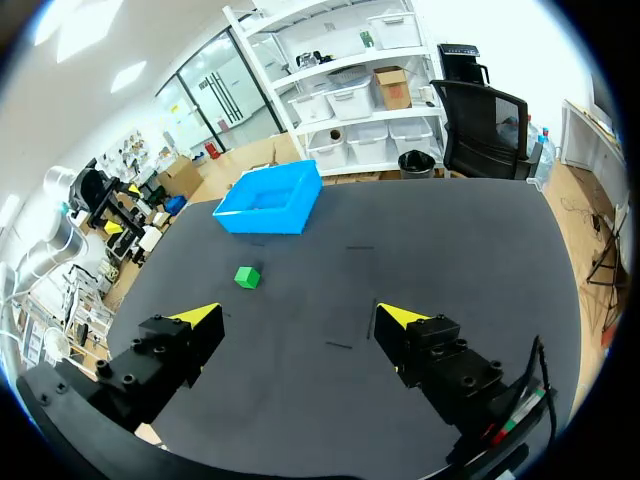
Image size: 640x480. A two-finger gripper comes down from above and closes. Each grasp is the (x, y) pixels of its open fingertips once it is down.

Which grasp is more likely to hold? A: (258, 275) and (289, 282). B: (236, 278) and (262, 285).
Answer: B

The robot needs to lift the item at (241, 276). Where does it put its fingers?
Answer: [[243, 290], [256, 268]]

